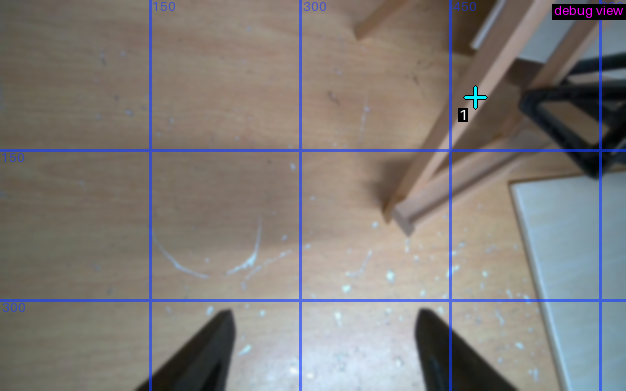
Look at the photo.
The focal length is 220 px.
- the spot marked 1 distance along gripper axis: 0.09 m
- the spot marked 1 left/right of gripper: right
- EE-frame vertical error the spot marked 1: 0.08 m up
